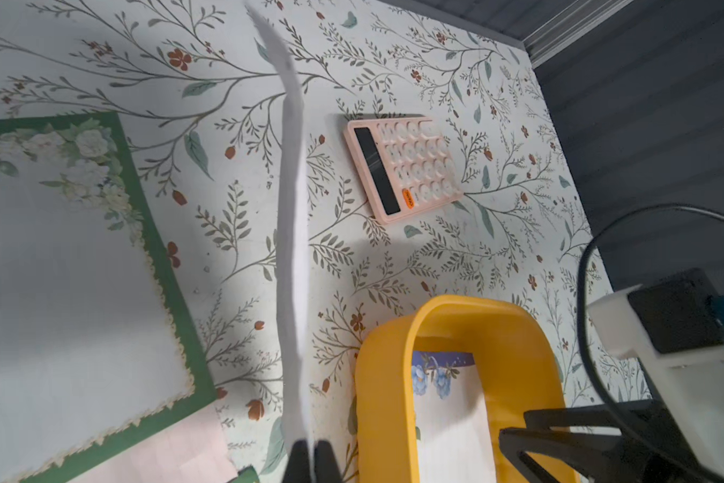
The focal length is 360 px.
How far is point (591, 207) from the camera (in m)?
0.602
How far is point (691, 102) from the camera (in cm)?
49.7
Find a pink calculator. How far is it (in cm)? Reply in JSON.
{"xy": [403, 167], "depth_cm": 31.9}
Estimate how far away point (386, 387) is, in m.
0.214
